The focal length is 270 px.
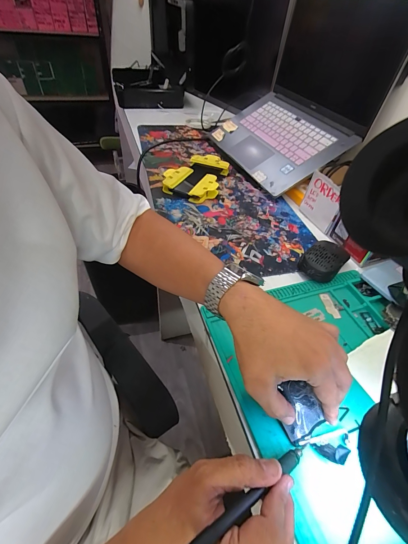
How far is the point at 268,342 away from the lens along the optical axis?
0.836 feet

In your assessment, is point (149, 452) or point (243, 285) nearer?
point (243, 285)

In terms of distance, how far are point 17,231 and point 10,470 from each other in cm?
19.6

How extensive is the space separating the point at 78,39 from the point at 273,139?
1.91 meters

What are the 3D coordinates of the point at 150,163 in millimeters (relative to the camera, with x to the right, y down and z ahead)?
(-137, -276, 689)

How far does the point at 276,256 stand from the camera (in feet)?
1.60

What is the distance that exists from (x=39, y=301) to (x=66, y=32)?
7.459 feet

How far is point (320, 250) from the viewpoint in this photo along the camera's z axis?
465mm

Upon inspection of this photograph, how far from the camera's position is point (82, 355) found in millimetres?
336

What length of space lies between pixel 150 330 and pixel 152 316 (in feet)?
0.20

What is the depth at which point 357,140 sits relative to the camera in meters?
0.60

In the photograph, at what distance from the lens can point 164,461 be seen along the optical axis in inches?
14.99

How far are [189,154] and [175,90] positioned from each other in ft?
1.73

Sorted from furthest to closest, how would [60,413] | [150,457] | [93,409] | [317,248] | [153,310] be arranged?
[153,310]
[317,248]
[150,457]
[93,409]
[60,413]

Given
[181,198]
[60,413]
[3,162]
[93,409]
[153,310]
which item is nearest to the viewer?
[3,162]

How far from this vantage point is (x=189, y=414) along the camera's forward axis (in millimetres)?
1017

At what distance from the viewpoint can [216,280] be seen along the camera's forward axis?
0.29 metres

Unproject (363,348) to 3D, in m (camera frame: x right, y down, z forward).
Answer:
(0.221, 0.106, 0.375)

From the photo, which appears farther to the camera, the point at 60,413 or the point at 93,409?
the point at 93,409

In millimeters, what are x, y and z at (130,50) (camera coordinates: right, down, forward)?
(-326, -977, 1195)

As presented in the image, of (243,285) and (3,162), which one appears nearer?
(3,162)

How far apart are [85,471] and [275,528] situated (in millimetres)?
186

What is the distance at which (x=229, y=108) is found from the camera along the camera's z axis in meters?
1.00
